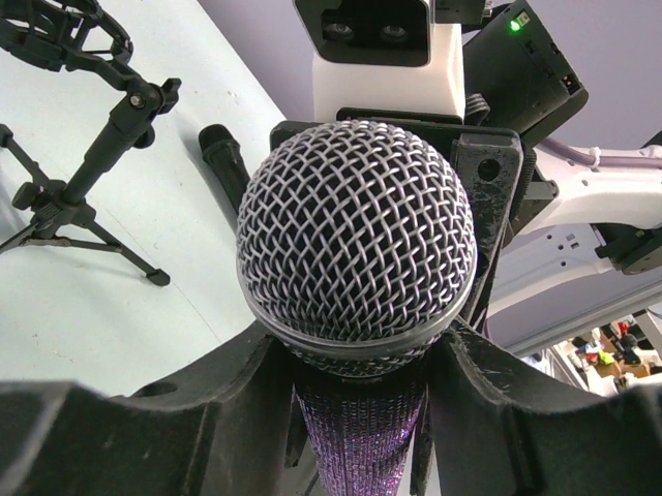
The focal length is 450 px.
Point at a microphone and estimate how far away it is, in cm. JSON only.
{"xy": [357, 248], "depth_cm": 7.5}
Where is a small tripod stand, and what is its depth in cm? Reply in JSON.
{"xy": [50, 196], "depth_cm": 33.4}
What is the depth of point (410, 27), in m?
0.141
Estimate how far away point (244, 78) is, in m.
0.769
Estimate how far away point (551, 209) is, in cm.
32.1
